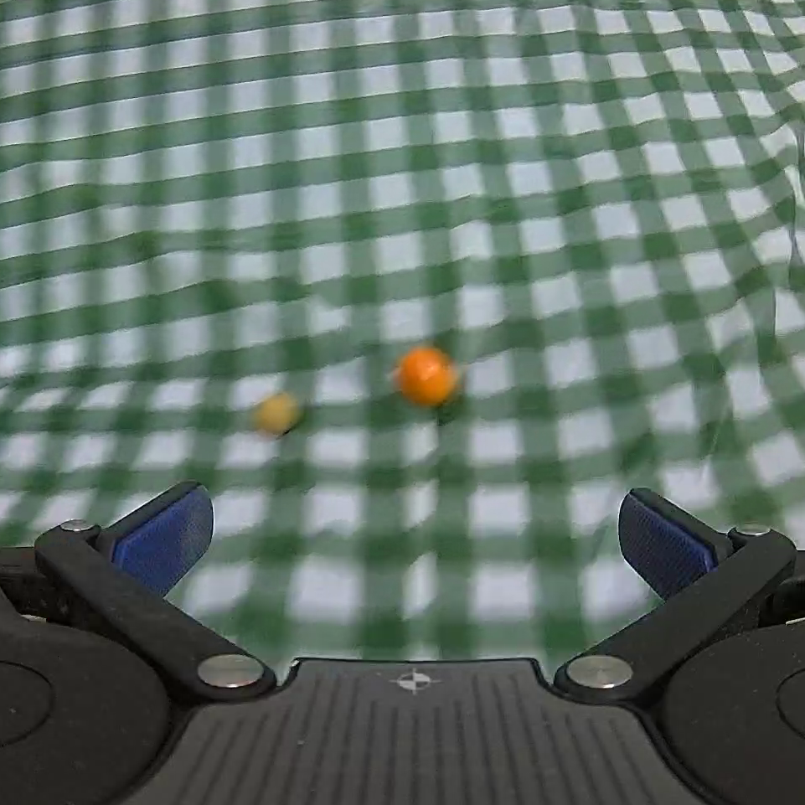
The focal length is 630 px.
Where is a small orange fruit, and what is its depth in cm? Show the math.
Pixel: (425, 376)
Opposite edges: (405, 355), (447, 398)
Size in the image = √((447 - 405)² + (398 - 355)²) = 60 px
True size ≈ 4.2 cm
Depth = focal length × true size / size in the image = 630 × 4.2 / 60 = 44.1 cm
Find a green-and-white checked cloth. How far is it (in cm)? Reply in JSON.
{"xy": [690, 161], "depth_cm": 49.9}
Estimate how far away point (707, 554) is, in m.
0.089
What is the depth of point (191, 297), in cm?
48.8
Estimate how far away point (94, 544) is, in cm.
8.6
